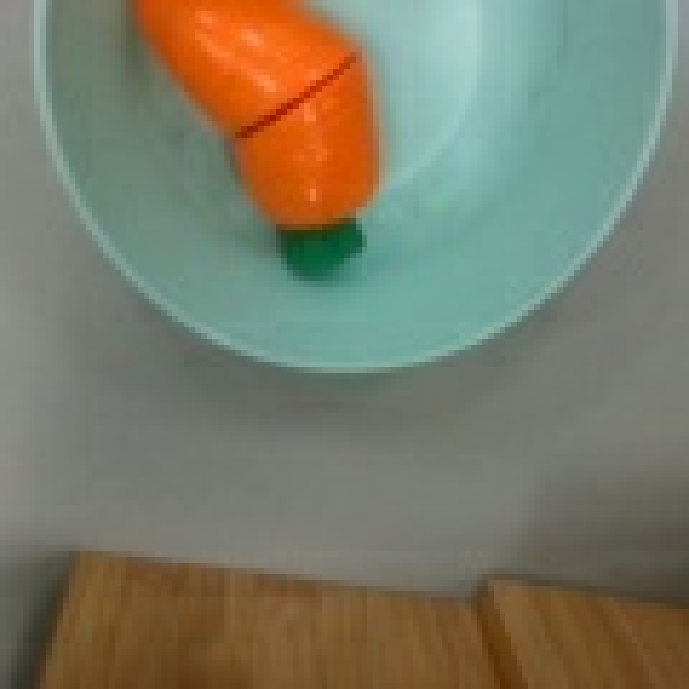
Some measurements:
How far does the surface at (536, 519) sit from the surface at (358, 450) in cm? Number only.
6.6

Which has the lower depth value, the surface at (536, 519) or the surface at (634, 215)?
surface at (634, 215)

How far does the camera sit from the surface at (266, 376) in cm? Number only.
25.8

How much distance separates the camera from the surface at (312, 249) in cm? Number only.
21.5

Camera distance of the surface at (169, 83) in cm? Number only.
21.0

